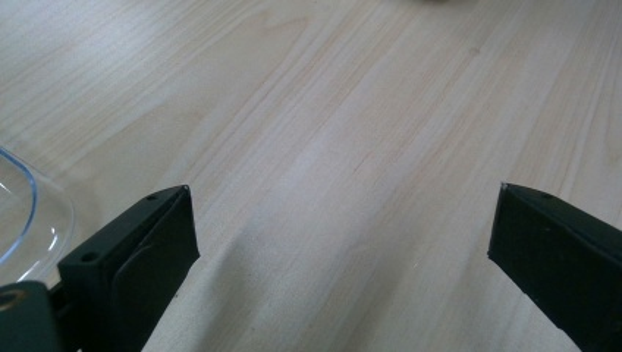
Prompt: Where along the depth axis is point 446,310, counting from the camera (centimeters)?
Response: Approximately 12.2 centimeters.

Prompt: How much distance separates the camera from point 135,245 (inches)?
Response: 2.5 inches from the camera.

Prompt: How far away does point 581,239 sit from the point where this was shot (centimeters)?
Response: That's 6.5 centimeters.

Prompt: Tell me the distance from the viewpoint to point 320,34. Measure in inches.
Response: 6.9 inches or so.

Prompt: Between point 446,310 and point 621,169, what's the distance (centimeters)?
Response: Somewhere around 11.0 centimeters.

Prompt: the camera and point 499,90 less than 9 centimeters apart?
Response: no

